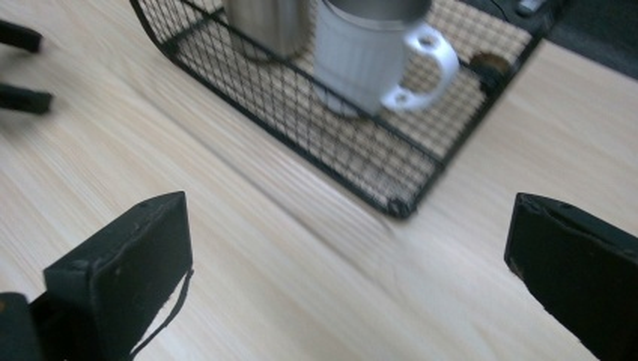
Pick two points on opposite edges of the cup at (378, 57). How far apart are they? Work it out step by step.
Real span ≈ 11.2 cm
Endpoints: (315, 57), (456, 57)
Span in pixels = 456 - 315 = 141 px
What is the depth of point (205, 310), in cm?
23.8
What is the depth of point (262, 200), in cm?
28.0
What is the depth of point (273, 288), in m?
0.247
